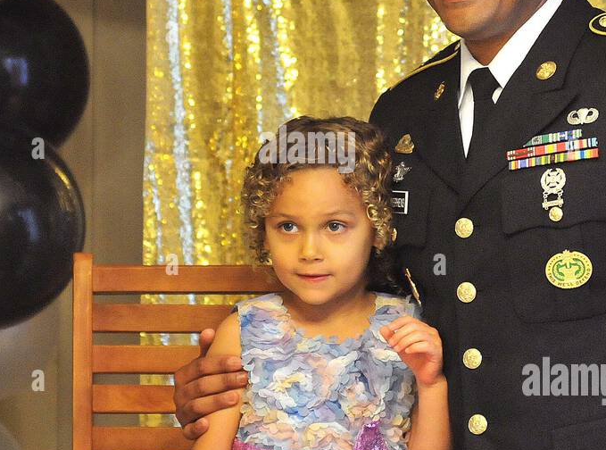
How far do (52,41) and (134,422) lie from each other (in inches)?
33.2

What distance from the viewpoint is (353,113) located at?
2704 mm

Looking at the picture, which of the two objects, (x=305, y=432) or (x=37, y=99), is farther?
(x=37, y=99)

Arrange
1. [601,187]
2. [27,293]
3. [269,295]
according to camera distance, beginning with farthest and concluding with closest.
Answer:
1. [27,293]
2. [269,295]
3. [601,187]

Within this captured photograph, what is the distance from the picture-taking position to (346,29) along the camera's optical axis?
2699 millimetres

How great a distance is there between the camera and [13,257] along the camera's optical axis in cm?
231

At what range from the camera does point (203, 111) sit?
2.65 meters

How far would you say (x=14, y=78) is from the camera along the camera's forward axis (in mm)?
2577

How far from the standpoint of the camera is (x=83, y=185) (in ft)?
10.4

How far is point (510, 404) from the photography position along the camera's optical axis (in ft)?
5.67

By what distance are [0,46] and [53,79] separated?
14 centimetres

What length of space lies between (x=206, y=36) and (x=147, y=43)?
4.8 inches

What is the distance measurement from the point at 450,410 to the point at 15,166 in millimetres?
959

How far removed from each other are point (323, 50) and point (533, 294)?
1109mm

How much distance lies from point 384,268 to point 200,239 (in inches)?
31.4

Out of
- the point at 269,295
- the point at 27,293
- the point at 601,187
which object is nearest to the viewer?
the point at 601,187

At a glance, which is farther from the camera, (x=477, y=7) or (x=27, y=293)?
(x=27, y=293)

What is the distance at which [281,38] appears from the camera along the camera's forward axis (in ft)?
8.82

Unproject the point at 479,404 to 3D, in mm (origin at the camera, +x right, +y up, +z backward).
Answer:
(238, -240, -1759)

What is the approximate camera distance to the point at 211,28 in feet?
8.71

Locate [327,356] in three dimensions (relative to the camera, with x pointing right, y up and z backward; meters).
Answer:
(0.03, -0.19, -1.89)

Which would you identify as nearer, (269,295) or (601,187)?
(601,187)

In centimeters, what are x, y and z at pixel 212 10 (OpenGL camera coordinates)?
(-18, 44, -265)
